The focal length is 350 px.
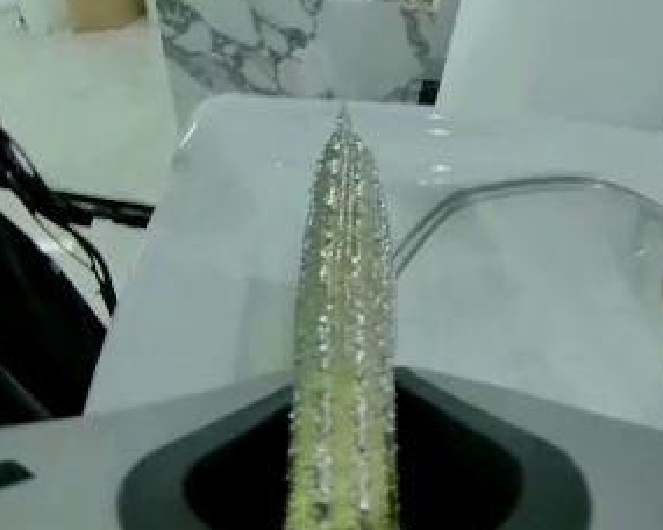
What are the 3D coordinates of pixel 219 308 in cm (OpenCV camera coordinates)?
(-5.2, 2.1, 16.3)

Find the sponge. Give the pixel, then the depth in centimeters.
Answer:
[340,382], 7.1 centimeters

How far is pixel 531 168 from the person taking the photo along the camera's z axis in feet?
0.754

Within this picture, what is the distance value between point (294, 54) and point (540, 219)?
49.1cm

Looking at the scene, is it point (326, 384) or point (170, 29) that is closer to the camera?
point (326, 384)

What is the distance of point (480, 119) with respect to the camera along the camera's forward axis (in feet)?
0.816

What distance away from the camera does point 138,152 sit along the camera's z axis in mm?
1620

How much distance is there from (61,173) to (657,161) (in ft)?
7.123

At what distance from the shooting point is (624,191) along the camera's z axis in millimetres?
211

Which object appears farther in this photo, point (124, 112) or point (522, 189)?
point (124, 112)

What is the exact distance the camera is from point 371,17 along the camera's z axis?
46.6 cm

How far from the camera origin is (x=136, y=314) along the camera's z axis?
15.3cm

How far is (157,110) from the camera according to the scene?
1808 mm

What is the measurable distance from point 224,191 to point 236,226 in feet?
0.093

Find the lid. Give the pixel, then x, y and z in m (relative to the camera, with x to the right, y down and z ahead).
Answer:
[594, 266], at (0.166, 0.007, 0.191)

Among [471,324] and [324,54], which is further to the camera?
[324,54]

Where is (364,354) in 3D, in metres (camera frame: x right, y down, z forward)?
(0.007, 0.019, 0.075)

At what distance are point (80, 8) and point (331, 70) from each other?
3628 millimetres

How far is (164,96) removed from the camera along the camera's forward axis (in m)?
1.889
